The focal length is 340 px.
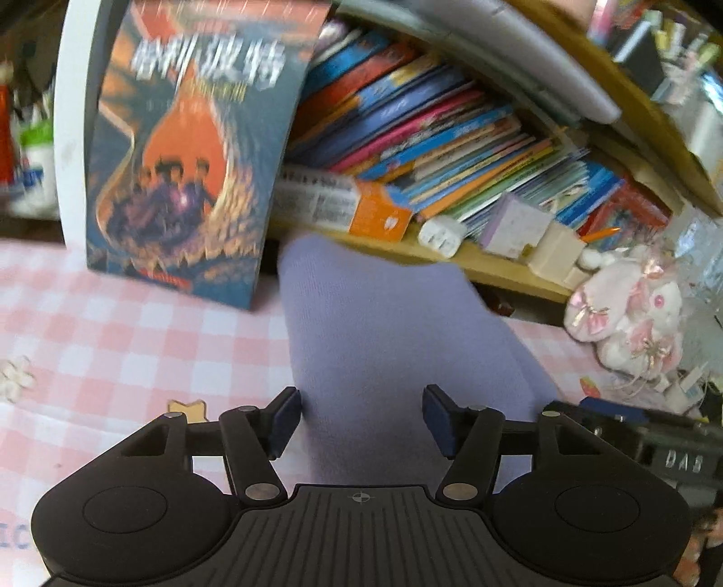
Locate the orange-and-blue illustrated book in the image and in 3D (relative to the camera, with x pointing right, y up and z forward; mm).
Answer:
(194,149), at (-115, 111, 191)

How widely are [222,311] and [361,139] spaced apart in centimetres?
21.5

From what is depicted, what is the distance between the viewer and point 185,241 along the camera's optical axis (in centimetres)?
22.2

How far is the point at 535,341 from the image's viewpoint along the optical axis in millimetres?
360

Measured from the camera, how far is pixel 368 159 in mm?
326

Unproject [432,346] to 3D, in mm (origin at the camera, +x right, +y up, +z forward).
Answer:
(42, -21, 200)

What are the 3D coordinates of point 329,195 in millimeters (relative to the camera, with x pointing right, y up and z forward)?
(-30, 106, 294)

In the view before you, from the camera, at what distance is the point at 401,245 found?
1.110ft

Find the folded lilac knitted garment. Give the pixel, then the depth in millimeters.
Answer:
[389, 338], 196 millimeters

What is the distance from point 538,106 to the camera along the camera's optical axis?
258 millimetres

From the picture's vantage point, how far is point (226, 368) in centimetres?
21.2

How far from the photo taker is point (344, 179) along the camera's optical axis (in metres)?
0.321

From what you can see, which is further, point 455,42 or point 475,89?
point 475,89

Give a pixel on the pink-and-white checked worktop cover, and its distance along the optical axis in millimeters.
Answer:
(113, 333), 196 millimeters

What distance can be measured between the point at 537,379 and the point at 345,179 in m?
0.251

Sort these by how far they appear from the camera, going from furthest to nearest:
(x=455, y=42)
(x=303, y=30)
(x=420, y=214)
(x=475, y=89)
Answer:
(x=420, y=214) → (x=475, y=89) → (x=455, y=42) → (x=303, y=30)

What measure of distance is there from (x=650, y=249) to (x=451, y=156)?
0.315m

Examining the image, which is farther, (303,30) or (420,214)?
(420,214)

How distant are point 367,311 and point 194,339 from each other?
0.125m

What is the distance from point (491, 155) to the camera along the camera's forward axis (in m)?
0.343
